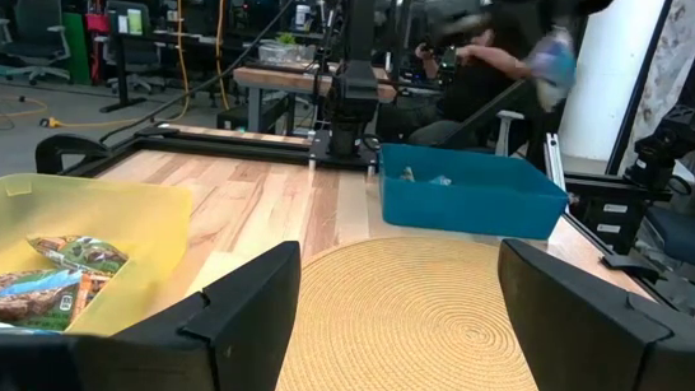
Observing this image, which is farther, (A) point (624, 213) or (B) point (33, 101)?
(B) point (33, 101)

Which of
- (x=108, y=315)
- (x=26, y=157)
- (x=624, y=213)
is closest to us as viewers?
(x=108, y=315)

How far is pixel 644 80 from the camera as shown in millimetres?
2791

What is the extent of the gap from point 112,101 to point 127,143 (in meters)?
4.032

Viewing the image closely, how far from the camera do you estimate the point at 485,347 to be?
356mm

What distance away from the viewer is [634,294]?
7.1cm

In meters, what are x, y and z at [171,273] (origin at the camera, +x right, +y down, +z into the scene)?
(-0.172, 0.076, 0.411)

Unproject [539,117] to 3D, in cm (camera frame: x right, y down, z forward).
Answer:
(34.9, -14.1, 73.1)

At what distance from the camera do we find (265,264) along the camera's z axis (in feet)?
0.296

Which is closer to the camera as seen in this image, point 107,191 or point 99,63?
point 107,191

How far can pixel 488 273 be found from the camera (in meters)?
0.471

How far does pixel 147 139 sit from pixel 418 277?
57.5cm

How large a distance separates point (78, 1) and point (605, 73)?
4.830 metres

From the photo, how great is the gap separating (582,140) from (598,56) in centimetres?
71.0

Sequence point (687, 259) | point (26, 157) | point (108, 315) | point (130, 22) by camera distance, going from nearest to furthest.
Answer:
point (108, 315)
point (687, 259)
point (26, 157)
point (130, 22)

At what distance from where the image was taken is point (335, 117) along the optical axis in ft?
2.396

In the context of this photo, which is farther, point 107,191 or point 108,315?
point 107,191

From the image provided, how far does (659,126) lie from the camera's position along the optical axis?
743 millimetres

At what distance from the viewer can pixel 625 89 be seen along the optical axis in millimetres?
3178

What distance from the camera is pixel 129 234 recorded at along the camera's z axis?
1.503ft

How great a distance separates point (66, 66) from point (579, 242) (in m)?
4.970

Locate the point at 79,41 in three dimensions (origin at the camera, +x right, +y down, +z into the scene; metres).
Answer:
(-2.627, -1.514, 4.110)

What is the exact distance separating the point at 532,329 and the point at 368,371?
0.259 metres
